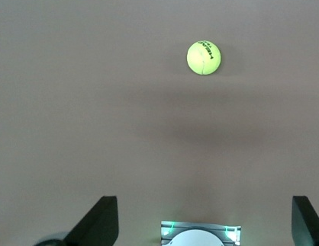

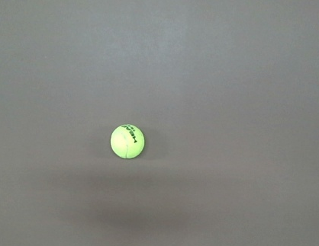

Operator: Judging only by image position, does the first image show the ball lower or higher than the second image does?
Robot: higher
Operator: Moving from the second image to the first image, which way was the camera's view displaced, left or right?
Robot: left
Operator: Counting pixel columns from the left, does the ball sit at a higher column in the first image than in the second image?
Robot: yes
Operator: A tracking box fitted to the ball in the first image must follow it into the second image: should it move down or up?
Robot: down
